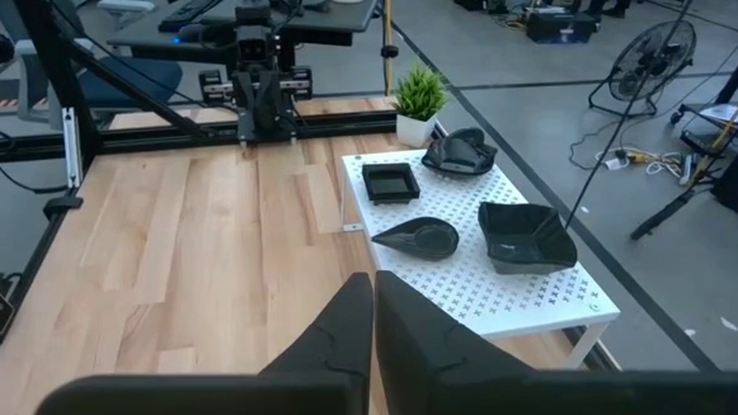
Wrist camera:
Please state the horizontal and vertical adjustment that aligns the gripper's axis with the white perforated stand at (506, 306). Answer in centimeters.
Right by 15.8 centimeters and down by 16.8 centimeters
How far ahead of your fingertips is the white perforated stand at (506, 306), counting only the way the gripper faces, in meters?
0.252 meters
